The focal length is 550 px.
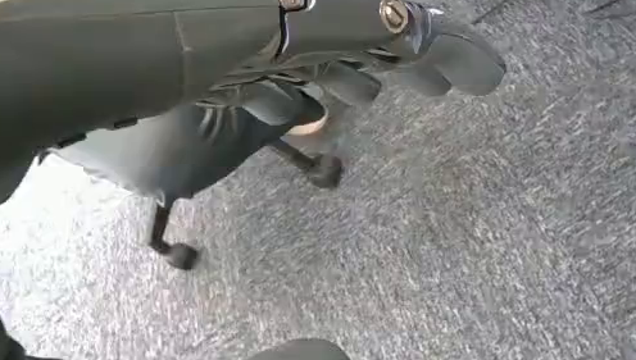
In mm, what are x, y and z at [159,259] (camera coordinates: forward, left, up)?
(1078, 303, -155)

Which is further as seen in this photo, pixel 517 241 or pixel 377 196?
pixel 377 196

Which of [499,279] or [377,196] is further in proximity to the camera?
[377,196]

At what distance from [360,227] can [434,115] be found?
8.14 inches

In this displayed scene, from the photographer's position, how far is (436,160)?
2.632 ft

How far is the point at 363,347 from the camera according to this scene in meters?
0.727

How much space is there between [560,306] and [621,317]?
0.064 metres

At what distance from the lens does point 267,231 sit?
0.942 m

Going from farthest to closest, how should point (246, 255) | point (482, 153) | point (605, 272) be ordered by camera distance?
point (246, 255) → point (482, 153) → point (605, 272)

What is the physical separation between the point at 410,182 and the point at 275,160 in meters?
0.300

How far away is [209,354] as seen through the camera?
889 millimetres

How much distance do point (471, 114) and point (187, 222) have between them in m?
0.581

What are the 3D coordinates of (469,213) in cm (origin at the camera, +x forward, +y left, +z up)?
(72.7, -20.5, -4.5)

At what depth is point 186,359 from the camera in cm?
91.6

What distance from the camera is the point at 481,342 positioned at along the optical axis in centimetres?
63.3

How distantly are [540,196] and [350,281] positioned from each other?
11.37 inches

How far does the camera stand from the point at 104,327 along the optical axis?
1081 millimetres

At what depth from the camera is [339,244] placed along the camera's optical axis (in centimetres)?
83.7

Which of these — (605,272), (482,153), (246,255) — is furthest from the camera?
(246,255)

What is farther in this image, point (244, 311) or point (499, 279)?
point (244, 311)

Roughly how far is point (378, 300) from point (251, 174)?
0.393m

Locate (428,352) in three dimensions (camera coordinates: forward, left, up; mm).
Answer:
(667, -139, -216)

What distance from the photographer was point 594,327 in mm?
568
